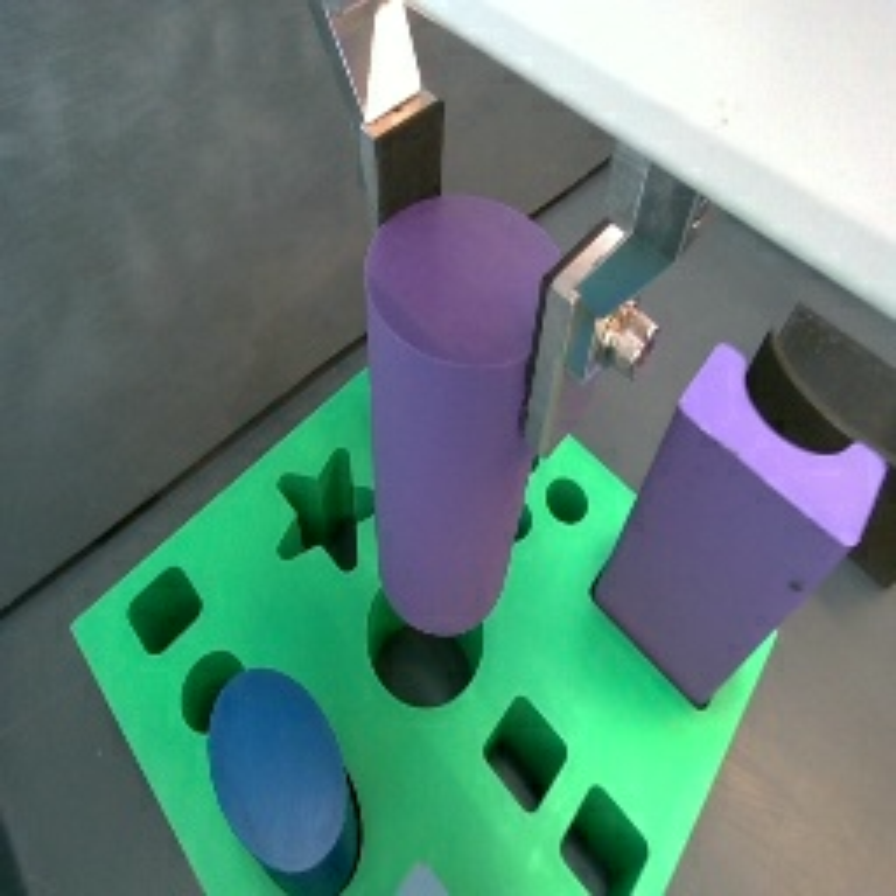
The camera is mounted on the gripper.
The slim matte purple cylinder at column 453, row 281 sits 5.5 in from the camera.
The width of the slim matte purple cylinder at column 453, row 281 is 1.6 in.
